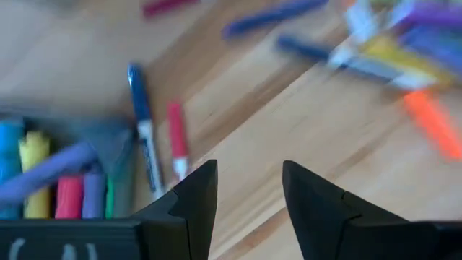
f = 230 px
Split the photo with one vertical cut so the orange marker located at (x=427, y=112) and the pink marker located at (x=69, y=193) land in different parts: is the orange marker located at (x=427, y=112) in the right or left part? Right
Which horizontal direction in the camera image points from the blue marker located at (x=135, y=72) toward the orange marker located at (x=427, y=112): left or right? Right
